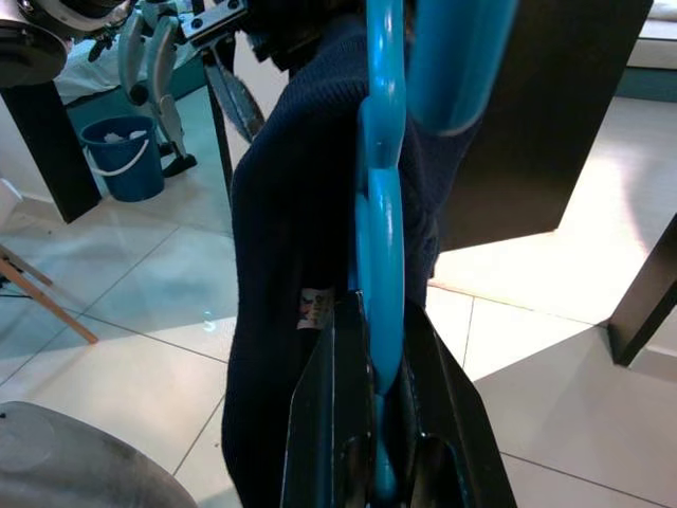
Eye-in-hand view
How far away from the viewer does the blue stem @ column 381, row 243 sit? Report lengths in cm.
It's 7.6 cm away.
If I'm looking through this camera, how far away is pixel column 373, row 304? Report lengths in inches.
It's about 3.0 in away.
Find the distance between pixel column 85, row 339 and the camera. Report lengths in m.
Pixel column 85, row 339 sits about 1.121 m away.
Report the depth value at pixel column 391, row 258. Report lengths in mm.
Looks like 76 mm.
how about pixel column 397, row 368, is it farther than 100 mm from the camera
No
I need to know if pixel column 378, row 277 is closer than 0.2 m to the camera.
Yes
